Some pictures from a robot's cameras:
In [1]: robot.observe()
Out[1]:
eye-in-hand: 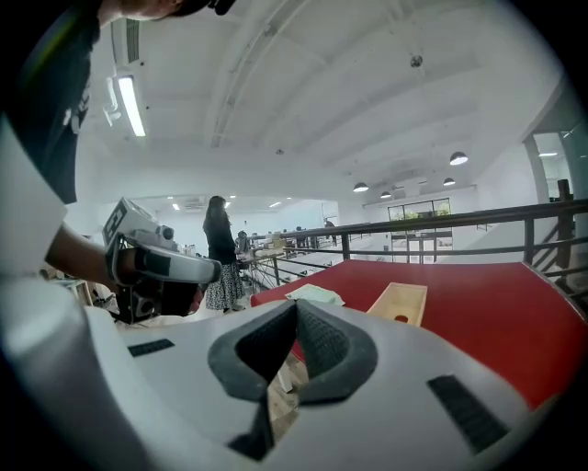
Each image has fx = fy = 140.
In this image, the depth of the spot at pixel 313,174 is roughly 5.04m.
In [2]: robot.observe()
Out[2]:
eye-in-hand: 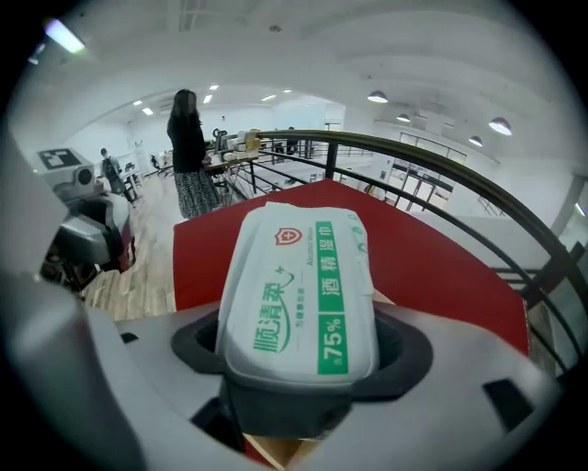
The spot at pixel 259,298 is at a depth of 0.07m.
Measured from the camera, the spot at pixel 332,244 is 0.09m away.
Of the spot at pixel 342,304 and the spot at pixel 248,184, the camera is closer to the spot at pixel 342,304.
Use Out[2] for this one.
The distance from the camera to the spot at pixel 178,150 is 1.08m.
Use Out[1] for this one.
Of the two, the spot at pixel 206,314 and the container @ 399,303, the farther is the spot at pixel 206,314.
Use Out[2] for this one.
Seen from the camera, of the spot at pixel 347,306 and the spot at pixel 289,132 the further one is the spot at pixel 289,132.
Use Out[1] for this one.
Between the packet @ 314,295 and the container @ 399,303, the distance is 0.29m.
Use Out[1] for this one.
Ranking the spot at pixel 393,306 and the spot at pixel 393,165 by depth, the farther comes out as the spot at pixel 393,165.
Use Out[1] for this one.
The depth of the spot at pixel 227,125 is 2.48m.
